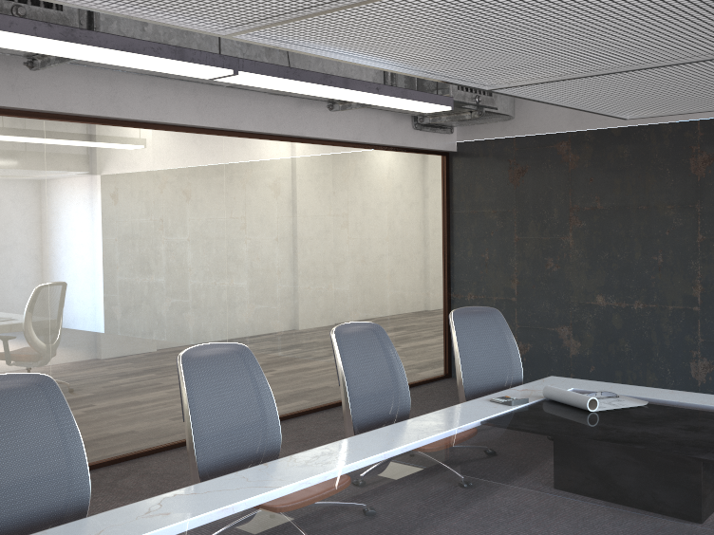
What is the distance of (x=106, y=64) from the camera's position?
201 inches

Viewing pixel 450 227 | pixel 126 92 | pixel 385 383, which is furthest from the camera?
pixel 450 227

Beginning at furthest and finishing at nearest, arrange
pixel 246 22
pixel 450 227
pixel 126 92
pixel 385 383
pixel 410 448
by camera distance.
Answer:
pixel 450 227, pixel 126 92, pixel 385 383, pixel 410 448, pixel 246 22

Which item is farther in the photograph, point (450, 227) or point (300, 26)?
point (450, 227)

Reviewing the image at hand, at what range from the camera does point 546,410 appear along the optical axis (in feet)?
13.7

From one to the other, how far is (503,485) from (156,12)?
195cm

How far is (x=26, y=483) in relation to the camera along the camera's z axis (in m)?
2.79

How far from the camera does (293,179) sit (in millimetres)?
7288

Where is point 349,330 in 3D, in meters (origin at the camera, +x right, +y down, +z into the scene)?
(-0.04, 0.32, 4.26)

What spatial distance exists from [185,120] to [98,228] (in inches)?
41.5

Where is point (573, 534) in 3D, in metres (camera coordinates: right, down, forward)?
(0.64, 0.78, 2.51)

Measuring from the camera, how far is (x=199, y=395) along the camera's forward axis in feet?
11.2

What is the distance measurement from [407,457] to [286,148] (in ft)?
14.2

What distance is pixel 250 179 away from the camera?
22.6 ft

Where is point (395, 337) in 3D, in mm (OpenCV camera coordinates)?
(383, 697, 8447)

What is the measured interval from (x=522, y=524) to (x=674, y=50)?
73.8 inches

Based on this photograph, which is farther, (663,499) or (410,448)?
(410,448)

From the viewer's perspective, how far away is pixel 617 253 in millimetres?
7925

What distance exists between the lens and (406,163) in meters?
8.54

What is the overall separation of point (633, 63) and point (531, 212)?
505cm

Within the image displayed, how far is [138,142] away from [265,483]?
369cm

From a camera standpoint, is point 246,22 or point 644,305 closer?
point 246,22

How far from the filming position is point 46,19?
3925 mm
